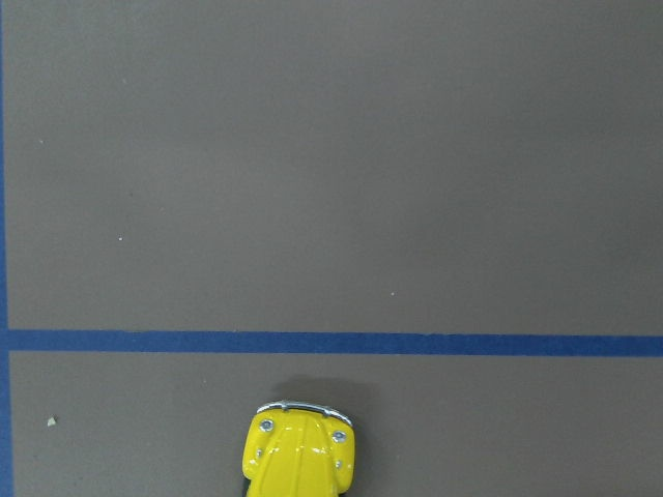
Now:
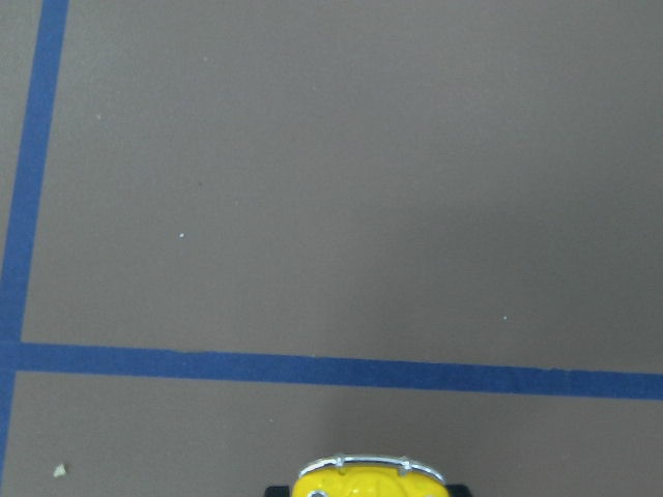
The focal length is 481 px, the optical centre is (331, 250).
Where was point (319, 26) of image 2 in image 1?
[223, 41]
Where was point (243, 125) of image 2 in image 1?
[163, 141]
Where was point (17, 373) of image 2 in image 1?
[9, 352]
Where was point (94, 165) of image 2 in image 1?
[44, 184]
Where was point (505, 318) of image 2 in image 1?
[393, 294]
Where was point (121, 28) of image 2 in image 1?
[50, 59]
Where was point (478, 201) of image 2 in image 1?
[370, 195]
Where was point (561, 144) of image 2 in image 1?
[448, 137]
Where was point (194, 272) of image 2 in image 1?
[134, 269]
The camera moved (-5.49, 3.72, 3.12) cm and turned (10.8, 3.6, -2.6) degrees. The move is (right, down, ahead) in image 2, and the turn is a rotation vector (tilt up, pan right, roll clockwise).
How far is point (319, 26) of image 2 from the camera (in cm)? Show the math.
In image 1: (223, 41)
Lens distortion: small
Without the rotation = (223, 41) rotated by (-10.8, -3.6, 2.6) degrees = (206, 134)
Parallax in x = 206 - 319 = -113 px
Pixels from centre = 206 - 331 = -125 px
Depth = (focal length * move right - pixels from centre * move ahead) / parallax = (481 * (-5.49) - (-125) * 3.12) / (-113) = (-2640.69 - (-390)) / (-113) = -2250.69 / (-113) = 19.9 cm
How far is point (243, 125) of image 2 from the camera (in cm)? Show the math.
In image 1: (163, 141)
Lens distortion: small
Without the rotation = (163, 141) rotated by (-10.8, -3.6, 2.6) degrees = (136, 224)
Parallax in x = 136 - 243 = -107 px
Pixels from centre = 136 - 331 = -195 px
Depth = (focal length * move right - pixels from centre * move ahead) / parallax = (481 * (-5.49) - (-195) * 3.12) / (-107) = (-2640.69 - (-608.4)) / (-107) = -2032.29 / (-107) = 19.0 cm
